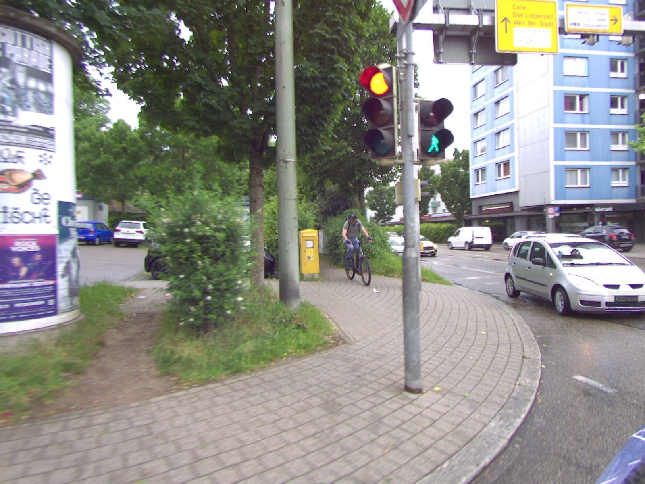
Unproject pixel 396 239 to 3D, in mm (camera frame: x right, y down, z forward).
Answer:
(2843, -93, 15254)

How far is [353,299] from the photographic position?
8042 millimetres

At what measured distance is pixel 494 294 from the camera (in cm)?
1099

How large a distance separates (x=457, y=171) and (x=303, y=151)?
38.2 m

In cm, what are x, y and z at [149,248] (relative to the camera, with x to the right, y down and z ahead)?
(-177, 6, 411)

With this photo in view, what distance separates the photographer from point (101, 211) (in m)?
31.9

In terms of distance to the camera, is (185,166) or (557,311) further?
(185,166)

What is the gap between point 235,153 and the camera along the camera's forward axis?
24.2ft

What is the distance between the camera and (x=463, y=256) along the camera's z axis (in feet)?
78.3

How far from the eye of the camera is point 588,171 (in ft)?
101

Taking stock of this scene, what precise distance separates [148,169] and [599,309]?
26.7 meters

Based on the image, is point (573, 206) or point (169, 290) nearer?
point (169, 290)

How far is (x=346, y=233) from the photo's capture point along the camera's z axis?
37.4 feet

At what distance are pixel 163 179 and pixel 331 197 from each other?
14076 mm

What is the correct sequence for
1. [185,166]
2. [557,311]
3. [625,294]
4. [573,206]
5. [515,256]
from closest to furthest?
[625,294] < [557,311] < [515,256] < [185,166] < [573,206]

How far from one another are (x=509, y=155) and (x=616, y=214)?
32.4 ft

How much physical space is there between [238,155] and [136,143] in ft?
78.7

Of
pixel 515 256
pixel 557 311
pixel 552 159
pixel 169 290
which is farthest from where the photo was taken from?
pixel 552 159

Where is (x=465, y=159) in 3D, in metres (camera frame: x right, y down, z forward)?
(14.62, -8.10, 40.68)

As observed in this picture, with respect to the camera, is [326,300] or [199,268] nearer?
[199,268]

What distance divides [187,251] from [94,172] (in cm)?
2791

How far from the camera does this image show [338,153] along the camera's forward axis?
48.1 ft

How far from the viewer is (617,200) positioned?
102 ft
